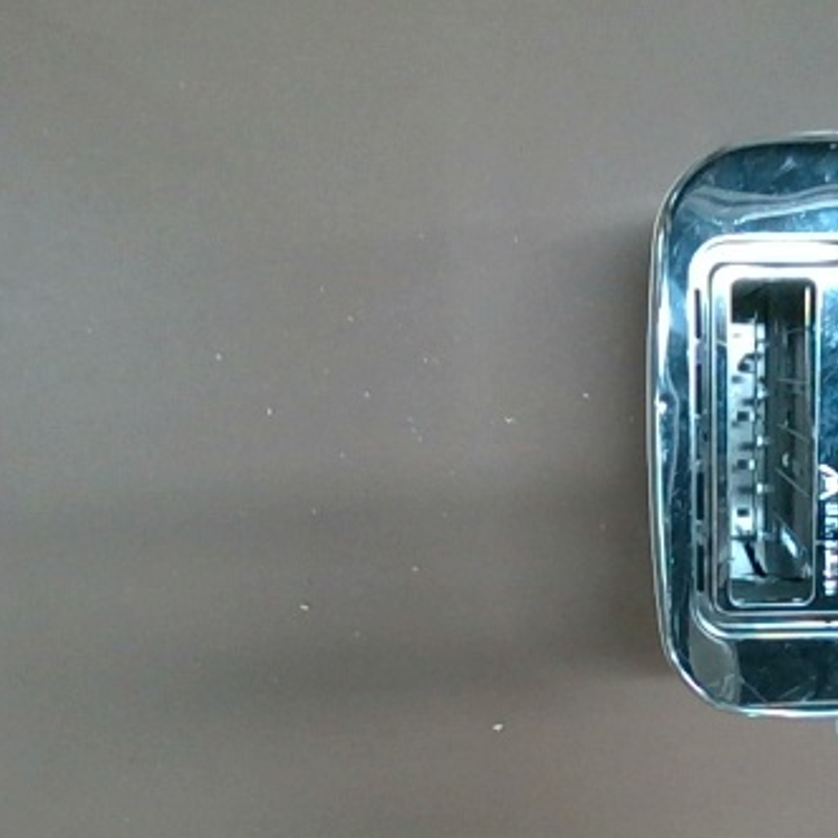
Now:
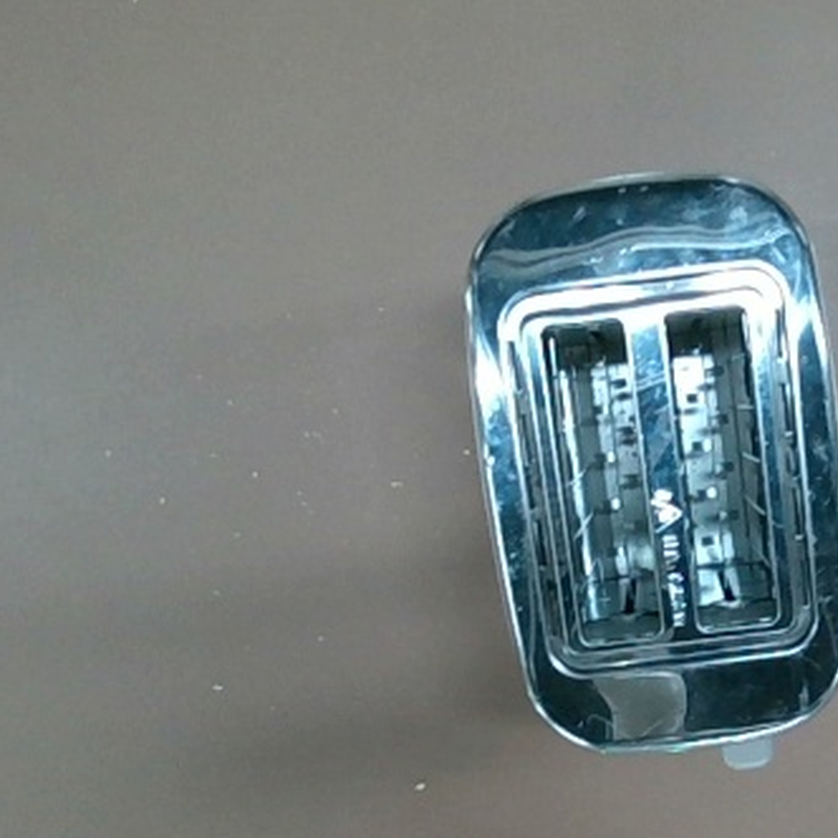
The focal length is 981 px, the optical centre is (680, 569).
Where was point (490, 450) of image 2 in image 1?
[662, 398]
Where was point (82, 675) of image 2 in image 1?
[167, 580]
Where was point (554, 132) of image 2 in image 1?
[714, 77]
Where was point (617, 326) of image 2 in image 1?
[805, 285]
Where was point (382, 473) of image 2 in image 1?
[497, 407]
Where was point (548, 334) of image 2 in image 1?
[735, 286]
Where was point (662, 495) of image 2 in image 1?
[831, 462]
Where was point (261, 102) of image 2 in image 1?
[417, 10]
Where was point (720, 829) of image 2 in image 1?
[792, 798]
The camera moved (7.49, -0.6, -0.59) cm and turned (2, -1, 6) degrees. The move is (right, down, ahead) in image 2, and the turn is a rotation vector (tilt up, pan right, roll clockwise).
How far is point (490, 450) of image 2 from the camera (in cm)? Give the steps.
In image 1: (662, 398)
Lens distortion: small
Without the rotation = (662, 398) rotated by (-2, 1, -6) degrees = (663, 435)
Shift in x = 663 - 490 = 173 px
Pixels from centre = 663 - 680 = -17 px
Depth = (focal length * move right - pixels from centre * move ahead) / shift = (981 * 7.49 - (-17) * (-0.59)) / 173 = (7347.69 - 10.03) / 173 = 7337.66 / 173 = 42.4 cm
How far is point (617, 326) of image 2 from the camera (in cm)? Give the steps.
In image 1: (805, 285)
Lens distortion: small
Without the rotation = (805, 285) rotated by (-2, 1, -6) degrees = (793, 309)
Shift in x = 793 - 617 = 176 px
Pixels from centre = 793 - 680 = 113 px
Depth = (focal length * move right - pixels from centre * move ahead) / shift = (981 * 7.49 - 113 * (-0.59)) / 176 = (7347.69 - (-66.67)) / 176 = 7414.36 / 176 = 42.1 cm
